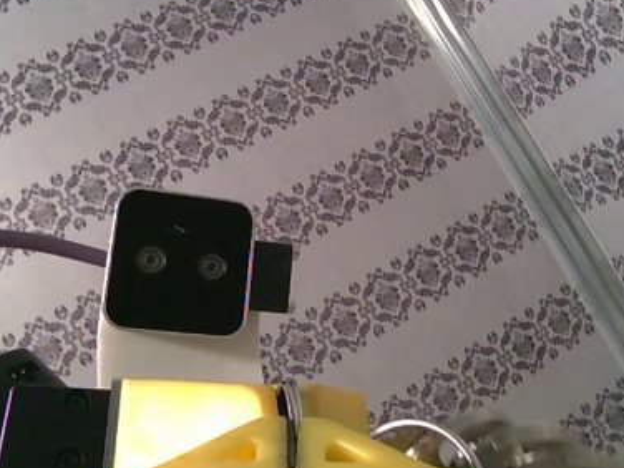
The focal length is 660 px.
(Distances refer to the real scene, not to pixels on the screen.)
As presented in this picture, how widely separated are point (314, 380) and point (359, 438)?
0.676 metres

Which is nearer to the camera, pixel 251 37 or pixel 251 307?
pixel 251 307

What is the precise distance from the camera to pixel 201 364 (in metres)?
0.196

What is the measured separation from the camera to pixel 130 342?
19.0 centimetres

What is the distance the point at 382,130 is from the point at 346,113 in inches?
1.98

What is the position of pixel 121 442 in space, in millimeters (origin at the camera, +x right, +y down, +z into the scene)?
(-34, 37, 116)

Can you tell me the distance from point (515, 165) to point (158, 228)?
708 millimetres

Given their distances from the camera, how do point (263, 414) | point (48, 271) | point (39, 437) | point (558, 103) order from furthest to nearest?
point (558, 103) > point (48, 271) > point (39, 437) > point (263, 414)

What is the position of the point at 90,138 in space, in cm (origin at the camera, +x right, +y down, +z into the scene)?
(-25.3, -10.9, 73.3)

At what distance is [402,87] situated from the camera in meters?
0.829

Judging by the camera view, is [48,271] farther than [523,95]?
No

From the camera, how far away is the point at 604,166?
0.741 m

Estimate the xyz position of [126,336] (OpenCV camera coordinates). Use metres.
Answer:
(-0.054, 0.030, 0.190)

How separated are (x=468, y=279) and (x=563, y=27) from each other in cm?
30.7

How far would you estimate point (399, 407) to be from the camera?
76.0cm

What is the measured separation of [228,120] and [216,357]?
1.981 feet

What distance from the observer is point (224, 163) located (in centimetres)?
76.3

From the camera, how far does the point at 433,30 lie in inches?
33.11

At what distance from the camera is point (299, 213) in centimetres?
77.3

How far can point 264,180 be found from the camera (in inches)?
30.33

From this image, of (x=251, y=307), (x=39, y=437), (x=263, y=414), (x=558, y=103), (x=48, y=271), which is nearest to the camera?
(x=263, y=414)

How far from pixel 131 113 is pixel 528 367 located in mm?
561

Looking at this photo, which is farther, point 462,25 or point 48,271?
point 462,25
